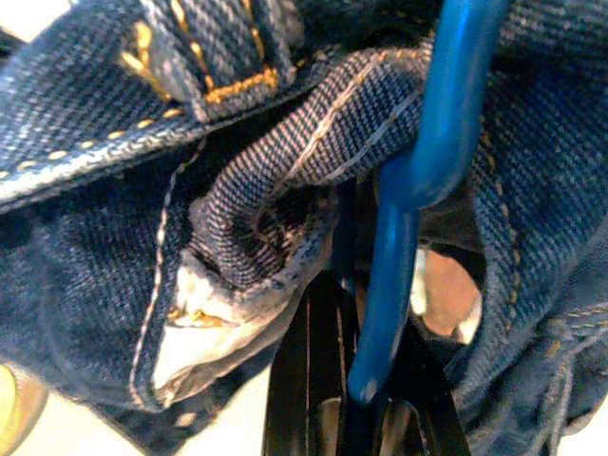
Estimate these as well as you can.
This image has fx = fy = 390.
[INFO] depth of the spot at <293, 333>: 0.075m
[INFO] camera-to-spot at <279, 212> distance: 0.067m
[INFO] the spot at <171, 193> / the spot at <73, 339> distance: 0.037m
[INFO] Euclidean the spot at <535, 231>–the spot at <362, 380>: 0.038m
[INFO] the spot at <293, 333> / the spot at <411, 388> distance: 0.024m
